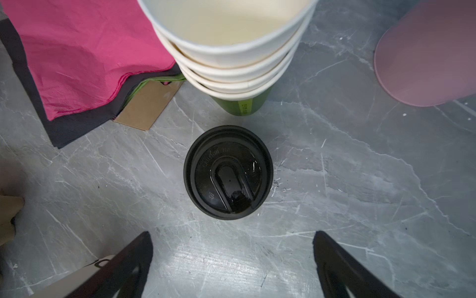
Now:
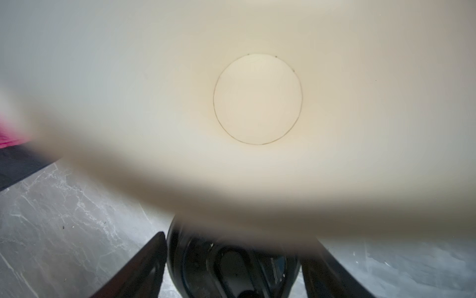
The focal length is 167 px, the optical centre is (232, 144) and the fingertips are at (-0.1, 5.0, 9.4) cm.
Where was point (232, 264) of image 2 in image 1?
[228, 180]
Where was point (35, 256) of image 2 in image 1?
[77, 211]
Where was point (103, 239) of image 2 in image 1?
[131, 193]
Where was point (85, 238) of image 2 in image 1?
[117, 193]
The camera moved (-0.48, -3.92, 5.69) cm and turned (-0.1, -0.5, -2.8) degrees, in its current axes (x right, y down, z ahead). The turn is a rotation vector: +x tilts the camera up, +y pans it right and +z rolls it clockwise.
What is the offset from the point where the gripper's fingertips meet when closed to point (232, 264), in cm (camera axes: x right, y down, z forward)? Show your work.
Same point in image 1: (228, 180)
Lens distortion: small
Without the rotation = (228, 180) rotated by (0.1, 0.5, 2.8) degrees = (228, 179)
Disparity in y = 179 − 264 = -85 px
Pixels from centre = 179 − 144 = 35 px
Depth = (focal length × move down − pixels from centre × move ahead) ÷ disparity = (167 × (-3.92) − 35 × 5.69) ÷ (-85) = (-654.64 − 199.15) ÷ (-85) = -853.79 ÷ (-85) = 10.0 cm
Right of the camera ≈ 0.0 cm
Down from the camera ≈ 6.7 cm
Offset = (right, down, depth) − fingertips = (0.0, 6.7, 10.0) − (-0.1, 5.0, 9.4) = (0.1, 1.7, 0.6) cm
Between the fingers? maybe
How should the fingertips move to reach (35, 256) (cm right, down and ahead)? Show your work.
Same point in image 1: (77, 211)
Lens distortion: small
Without the rotation = (77, 211) rotated by (0.1, 0.5, 2.8) degrees = (77, 203)
Disparity in y = 203 − 256 = -53 px
Pixels from centre = 203 − 144 = 59 px
Depth = (focal length × move down − pixels from centre × move ahead) ÷ disparity = (167 × (-3.92) − 59 × 5.69) ÷ (-53) = (-654.64 − 335.71) ÷ (-53) = -990.35 ÷ (-53) = 18.7 cm
Right of the camera ≈ -22.1 cm
Down from the camera ≈ 11.8 cm
Offset = (right, down, depth) − fingertips = (-22.1, 11.8, 18.7) − (-0.1, 5.0, 9.4) = (-22.0, 6.8, 9.3) cm
Between the fingers? no
